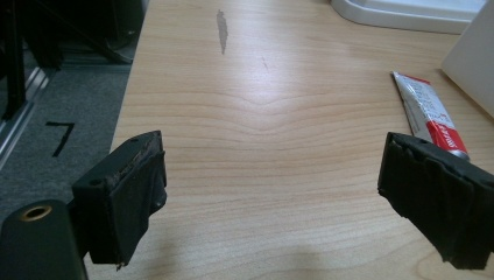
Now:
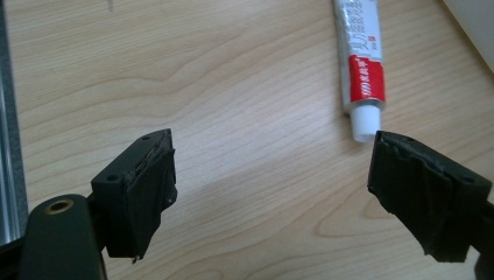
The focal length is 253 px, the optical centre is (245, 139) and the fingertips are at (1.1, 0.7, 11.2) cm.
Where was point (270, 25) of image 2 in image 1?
[350, 94]
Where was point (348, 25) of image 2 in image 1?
[421, 103]
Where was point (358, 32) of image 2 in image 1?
[430, 108]
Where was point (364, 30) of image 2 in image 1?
[435, 109]
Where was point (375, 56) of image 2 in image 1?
[451, 125]
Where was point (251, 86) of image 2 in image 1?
[337, 128]
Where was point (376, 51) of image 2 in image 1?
[450, 123]
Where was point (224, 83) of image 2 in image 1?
[313, 120]
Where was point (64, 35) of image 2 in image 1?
[182, 57]
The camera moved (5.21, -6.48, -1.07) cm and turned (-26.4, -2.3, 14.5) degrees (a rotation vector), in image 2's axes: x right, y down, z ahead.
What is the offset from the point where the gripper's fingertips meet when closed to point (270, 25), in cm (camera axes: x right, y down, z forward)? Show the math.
Same point in image 1: (350, 94)
Lens distortion: small
Corrected for the turn = (350, 94) rotated by (26.4, 2.3, -14.5) degrees = (355, -87)
Parallax in y = -87 - 25 = -112 px
Pixels from centre = -87 - 139 = -226 px
Depth = (focal length * move down - pixels from centre * move ahead) / parallax = (253 * (-6.48) - (-226) * (-1.07)) / (-112) = (-1639.44 - 241.82) / (-112) = -1881.26 / (-112) = 16.8 cm
Right of the camera = (x - centre x) * depth / focal length = (270 - 245) * 16.8 / 253 = 1.7 cm
Down from the camera = (y - centre y) * depth / focal length = (25 - 139) * 16.8 / 253 = -7.6 cm
From the fingertips = (right, down, depth) - fingertips = (1.7, -7.6, 16.8) - (1.1, 0.7, 11.2) = (0.6, -8.3, 5.6) cm
Would the fingertips close on that exact spot? no
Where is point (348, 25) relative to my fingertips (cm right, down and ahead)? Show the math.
Same point in image 1: (421, 103)
Lens distortion: small
Corrected for the turn = (421, 103) rotated by (26.4, 2.3, -14.5) degrees = (449, -102)
Parallax in y = -102 - 25 = -127 px
Pixels from centre = -102 - 139 = -241 px
Depth = (focal length * move down - pixels from centre * move ahead) / parallax = (253 * (-6.48) - (-241) * (-1.07)) / (-127) = (-1639.44 - 257.87) / (-127) = -1897.31 / (-127) = 14.9 cm
Right of the camera = (x - centre x) * depth / focal length = (348 - 245) * 14.9 / 253 = 6.1 cm
Down from the camera = (y - centre y) * depth / focal length = (25 - 139) * 14.9 / 253 = -6.7 cm
From the fingertips = (right, down, depth) - fingertips = (6.1, -6.7, 14.9) - (1.1, 0.7, 11.2) = (5.0, -7.4, 3.7) cm
Would the fingertips close on that exact spot? no
